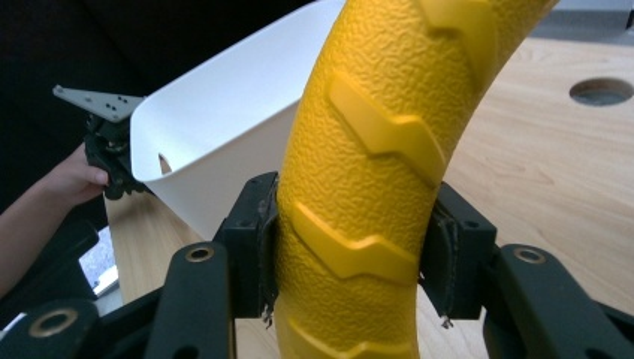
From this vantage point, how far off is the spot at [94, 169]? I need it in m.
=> ~0.391 meters
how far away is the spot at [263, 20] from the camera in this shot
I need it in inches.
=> ~54.2 inches
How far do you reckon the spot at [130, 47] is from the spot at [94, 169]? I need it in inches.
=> ~39.4 inches
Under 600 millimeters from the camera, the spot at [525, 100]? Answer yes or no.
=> Yes
